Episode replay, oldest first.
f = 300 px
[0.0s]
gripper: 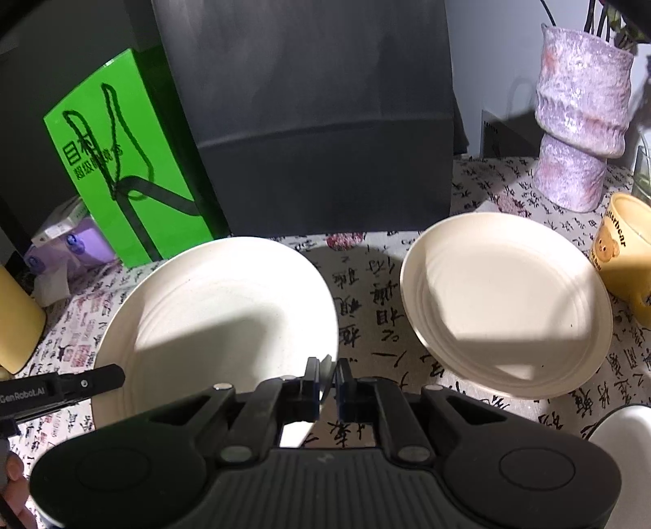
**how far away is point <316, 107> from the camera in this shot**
9.2 inches.

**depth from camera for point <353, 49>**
7.4 inches.

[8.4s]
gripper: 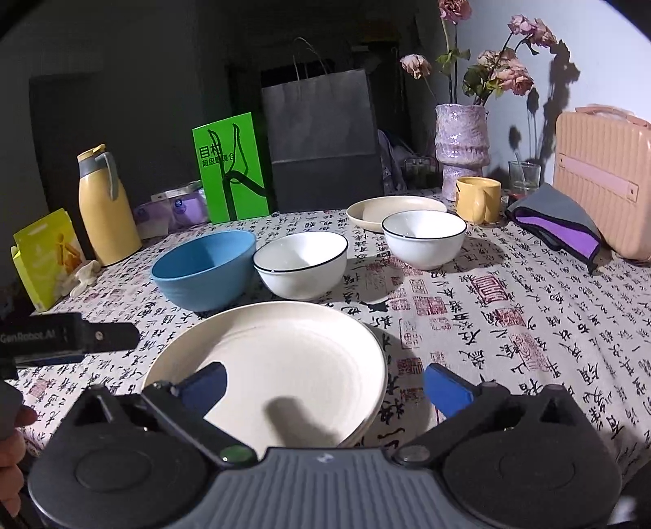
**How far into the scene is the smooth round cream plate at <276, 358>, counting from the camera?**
11.4 inches.

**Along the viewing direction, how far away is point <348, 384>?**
9.6 inches.

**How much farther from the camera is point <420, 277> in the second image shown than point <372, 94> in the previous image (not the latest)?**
6.8 inches.

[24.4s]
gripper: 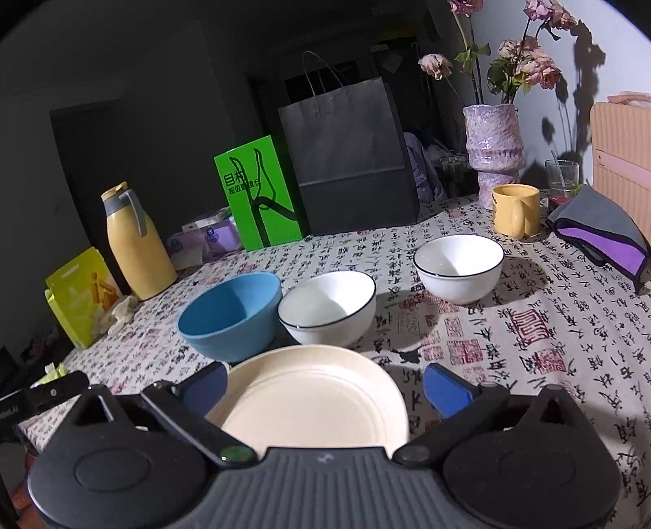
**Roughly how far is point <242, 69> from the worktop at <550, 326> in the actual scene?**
155.8 inches.

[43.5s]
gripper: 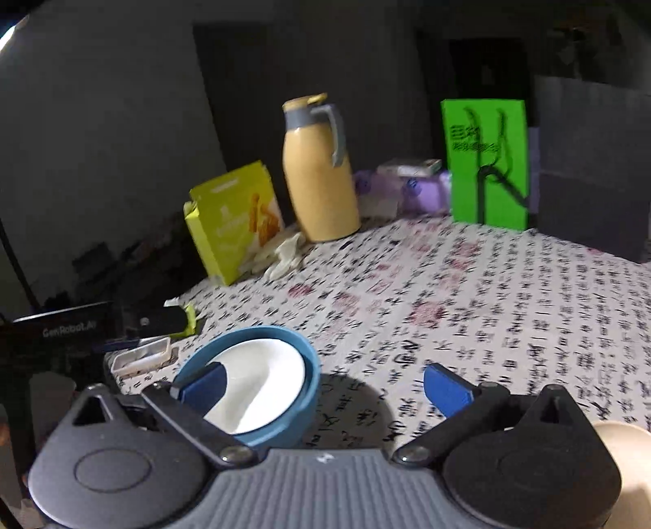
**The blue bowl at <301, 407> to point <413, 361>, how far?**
6.2 inches.

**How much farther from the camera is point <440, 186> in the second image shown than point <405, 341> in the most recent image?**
64.7 inches.

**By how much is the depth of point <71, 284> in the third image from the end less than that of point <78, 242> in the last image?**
45.6 inches.

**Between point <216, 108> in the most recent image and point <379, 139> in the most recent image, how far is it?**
64.1 inches.

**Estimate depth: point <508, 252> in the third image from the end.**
16.5 inches.

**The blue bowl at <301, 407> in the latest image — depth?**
9.0 inches.

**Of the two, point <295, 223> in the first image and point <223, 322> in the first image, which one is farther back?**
Point <295, 223> in the first image.

